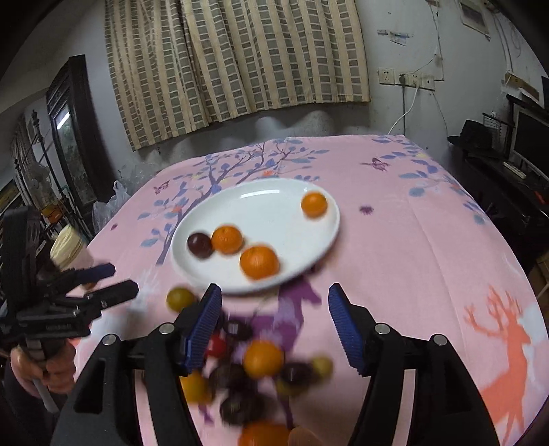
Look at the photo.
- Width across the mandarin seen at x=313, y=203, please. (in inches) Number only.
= 1.6
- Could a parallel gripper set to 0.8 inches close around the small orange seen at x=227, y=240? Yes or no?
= no
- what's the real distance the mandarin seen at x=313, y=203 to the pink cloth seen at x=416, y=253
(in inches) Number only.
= 6.5
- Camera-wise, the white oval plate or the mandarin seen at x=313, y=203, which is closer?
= mandarin
